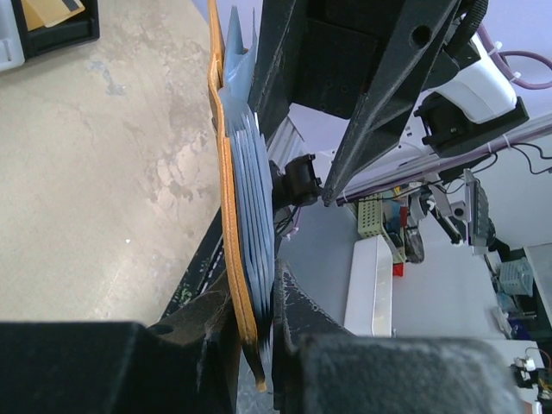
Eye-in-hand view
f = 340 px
Input: Checking: how far is the orange cover at (226, 172) from my camera right now?
Options: 2.2 inches | 5.9 inches | 3.6 inches | 9.6 inches
Output: 3.6 inches
Input: How far away from the viewer does pixel (417, 241) sit?
Options: 84.7 inches | 58.1 inches
Output: 84.7 inches
Input: How far is it from pixel (347, 273) over to the orange cover at (226, 172)?
Options: 129.9 inches | 34.6 inches | 67.1 inches
Output: 34.6 inches
Input: How far away does pixel (498, 237) sit from the point where this was shot?
Options: 24.3 inches | 11.2 inches | 114.4 inches | 52.8 inches
Output: 114.4 inches
Input: What is the distance between the camera and pixel (231, 323)?
Options: 3.6 inches | 6.9 inches | 1.8 inches
Output: 3.6 inches
Input: Tell me how far it is between pixel (231, 323) and pixel (498, 237).
Options: 75.8 inches | 134.4 inches | 42.7 inches
Output: 134.4 inches
Input: How much is the distance from pixel (276, 171) to pixel (329, 76)?
Options: 22.8 inches | 10.6 inches | 49.1 inches | 105.6 inches
Output: 22.8 inches
